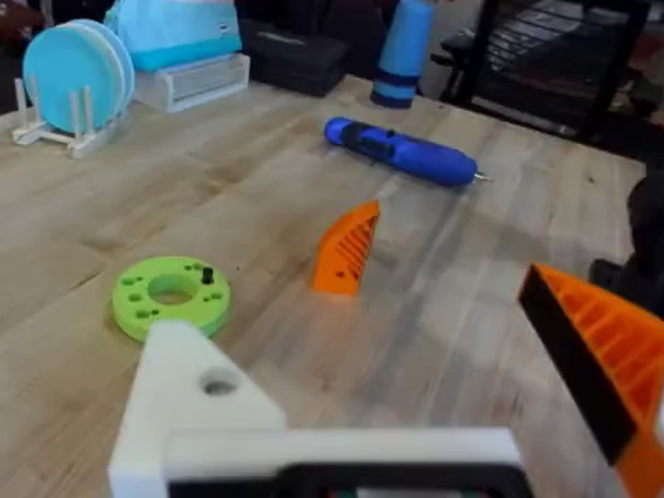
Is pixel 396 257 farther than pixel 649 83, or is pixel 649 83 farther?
pixel 649 83

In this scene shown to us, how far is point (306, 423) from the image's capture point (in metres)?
0.335

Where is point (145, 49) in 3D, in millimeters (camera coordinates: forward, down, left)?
(661, -269, 250)

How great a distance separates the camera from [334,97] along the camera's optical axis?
891 millimetres

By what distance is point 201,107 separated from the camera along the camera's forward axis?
75.0 cm

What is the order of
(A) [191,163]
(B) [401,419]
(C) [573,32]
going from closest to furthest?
(B) [401,419] → (A) [191,163] → (C) [573,32]

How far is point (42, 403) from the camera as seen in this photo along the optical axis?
1.007 ft

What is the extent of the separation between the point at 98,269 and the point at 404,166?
1.347 ft

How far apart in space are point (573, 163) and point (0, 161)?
0.801 m

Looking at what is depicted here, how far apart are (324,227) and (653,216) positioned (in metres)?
0.286

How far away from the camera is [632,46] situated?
1.418m

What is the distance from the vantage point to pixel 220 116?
729 mm

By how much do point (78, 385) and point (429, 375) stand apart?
255 mm

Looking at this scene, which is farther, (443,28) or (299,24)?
(443,28)

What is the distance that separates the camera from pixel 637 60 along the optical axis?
1625 mm

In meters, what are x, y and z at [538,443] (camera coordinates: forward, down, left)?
(0.365, 0.136, -0.144)

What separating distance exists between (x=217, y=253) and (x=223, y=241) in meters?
0.020

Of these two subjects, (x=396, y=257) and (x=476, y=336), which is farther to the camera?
(x=396, y=257)

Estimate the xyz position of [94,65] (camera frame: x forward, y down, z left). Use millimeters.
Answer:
(556, -210, 271)

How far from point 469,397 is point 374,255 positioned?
17.8cm

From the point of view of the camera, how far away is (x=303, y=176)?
2.052 feet

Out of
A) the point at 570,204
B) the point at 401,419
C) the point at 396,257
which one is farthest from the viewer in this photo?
the point at 570,204

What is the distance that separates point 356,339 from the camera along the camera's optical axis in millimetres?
412
